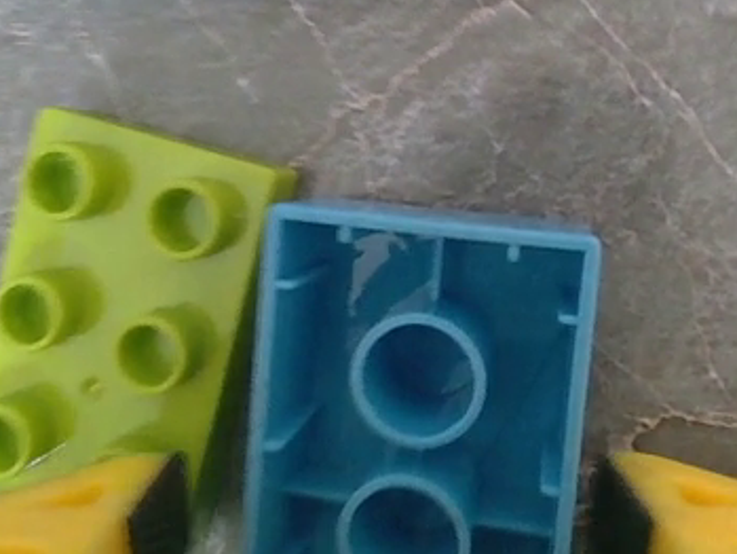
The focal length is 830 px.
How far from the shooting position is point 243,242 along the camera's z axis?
3.78 inches

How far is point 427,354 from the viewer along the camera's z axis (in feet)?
0.296

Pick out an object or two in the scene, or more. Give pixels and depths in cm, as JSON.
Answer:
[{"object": "yellow-green plate", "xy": [104, 303], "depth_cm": 10.1}, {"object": "overturned light-blue brick", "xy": [410, 419], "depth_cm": 8.5}]

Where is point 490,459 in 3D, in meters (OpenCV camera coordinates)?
(0.013, 0.019, 0.090)

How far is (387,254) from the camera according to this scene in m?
0.091

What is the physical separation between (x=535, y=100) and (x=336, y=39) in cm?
2.6

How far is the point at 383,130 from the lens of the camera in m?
0.101

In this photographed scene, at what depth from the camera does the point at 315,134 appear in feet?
0.338

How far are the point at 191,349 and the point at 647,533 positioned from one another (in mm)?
52

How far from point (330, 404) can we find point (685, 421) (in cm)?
4.2

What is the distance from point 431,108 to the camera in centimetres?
9.9

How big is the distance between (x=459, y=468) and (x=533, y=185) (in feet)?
0.112

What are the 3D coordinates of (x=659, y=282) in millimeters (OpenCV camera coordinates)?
(34, 1, 97)

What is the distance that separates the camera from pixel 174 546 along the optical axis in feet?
0.302

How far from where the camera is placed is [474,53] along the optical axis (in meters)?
0.098
